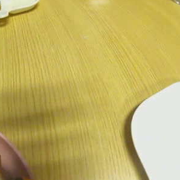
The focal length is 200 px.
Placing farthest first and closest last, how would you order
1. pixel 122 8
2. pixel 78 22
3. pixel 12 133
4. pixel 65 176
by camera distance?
pixel 122 8
pixel 78 22
pixel 12 133
pixel 65 176

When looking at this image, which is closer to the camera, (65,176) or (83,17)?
(65,176)

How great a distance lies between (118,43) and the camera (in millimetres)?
299

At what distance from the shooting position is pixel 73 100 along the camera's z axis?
23.5cm

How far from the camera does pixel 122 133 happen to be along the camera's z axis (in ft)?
0.70

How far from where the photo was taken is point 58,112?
0.22m

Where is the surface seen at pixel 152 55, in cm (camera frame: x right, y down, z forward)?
(10.0, -5.7, 28.6)

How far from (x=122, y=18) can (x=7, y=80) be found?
24.3 cm

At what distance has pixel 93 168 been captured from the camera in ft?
0.62

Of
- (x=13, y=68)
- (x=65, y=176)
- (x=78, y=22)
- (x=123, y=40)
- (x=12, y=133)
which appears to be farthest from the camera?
(x=78, y=22)

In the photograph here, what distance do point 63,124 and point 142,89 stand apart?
114mm

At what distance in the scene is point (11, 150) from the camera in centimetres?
16.8

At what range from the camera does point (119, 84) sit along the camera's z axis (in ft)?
0.83

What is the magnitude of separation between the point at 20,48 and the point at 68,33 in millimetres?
84

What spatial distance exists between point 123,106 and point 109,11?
0.731 feet

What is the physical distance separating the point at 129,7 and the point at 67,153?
332mm

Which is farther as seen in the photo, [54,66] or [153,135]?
[54,66]

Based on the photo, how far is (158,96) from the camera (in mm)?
233

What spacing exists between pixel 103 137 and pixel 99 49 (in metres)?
0.14

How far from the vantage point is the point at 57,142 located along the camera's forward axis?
201 millimetres

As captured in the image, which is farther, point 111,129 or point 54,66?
point 54,66

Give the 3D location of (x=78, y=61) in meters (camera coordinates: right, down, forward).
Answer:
(-0.014, -0.044, 0.273)

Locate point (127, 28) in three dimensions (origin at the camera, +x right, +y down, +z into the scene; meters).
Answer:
(0.075, -0.114, 0.323)
